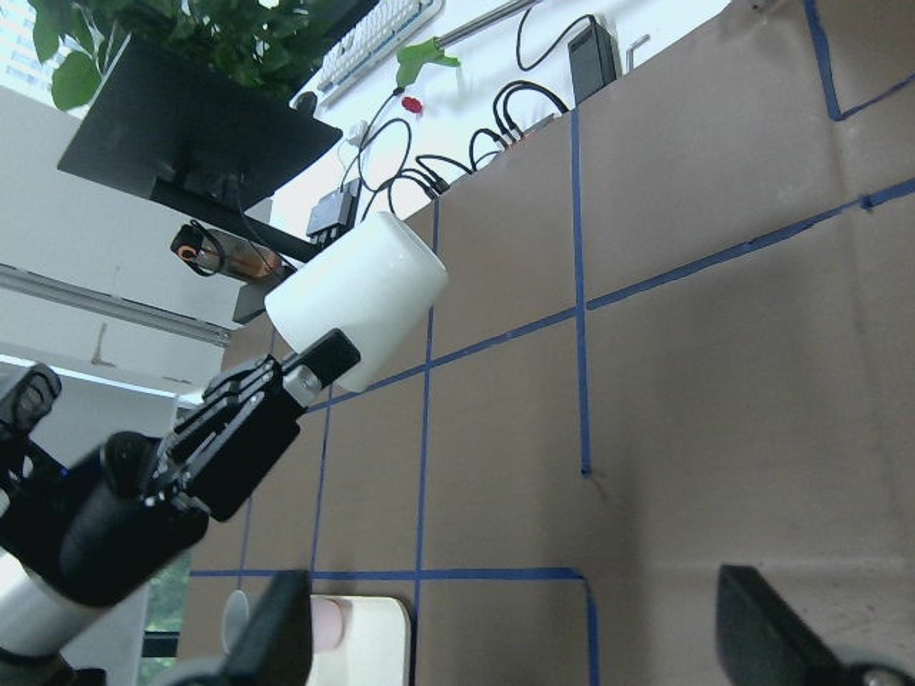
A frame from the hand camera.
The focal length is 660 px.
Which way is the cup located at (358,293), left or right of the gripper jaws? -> Left, that's it.
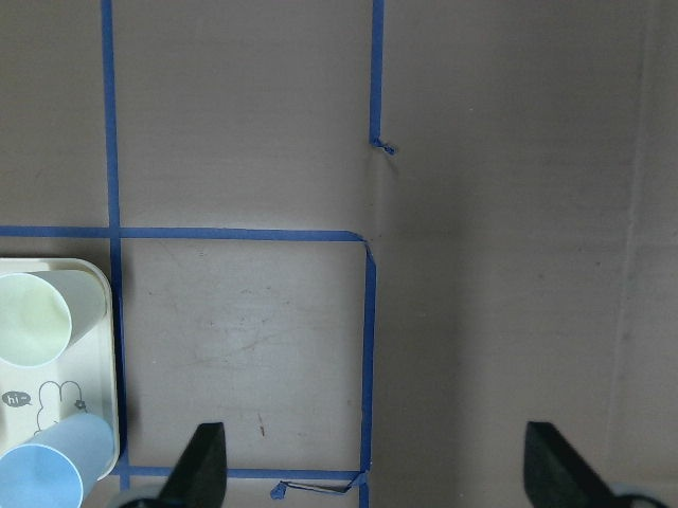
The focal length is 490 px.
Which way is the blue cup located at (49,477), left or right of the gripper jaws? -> Left, that's it.
